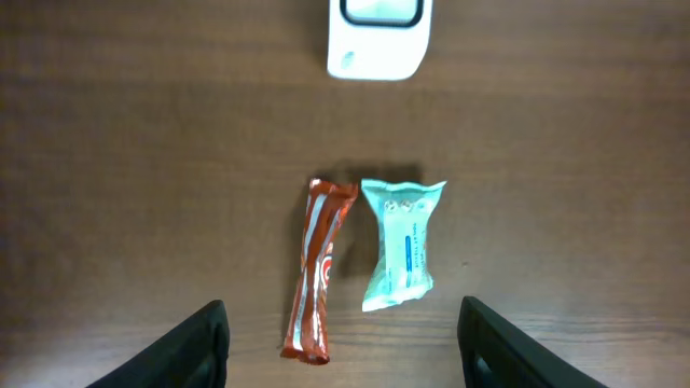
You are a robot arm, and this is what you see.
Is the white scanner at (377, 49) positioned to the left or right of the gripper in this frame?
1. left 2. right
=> 2
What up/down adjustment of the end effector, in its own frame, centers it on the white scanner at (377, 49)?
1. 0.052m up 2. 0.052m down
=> 1
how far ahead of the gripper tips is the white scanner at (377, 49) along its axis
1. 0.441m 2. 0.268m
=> 2
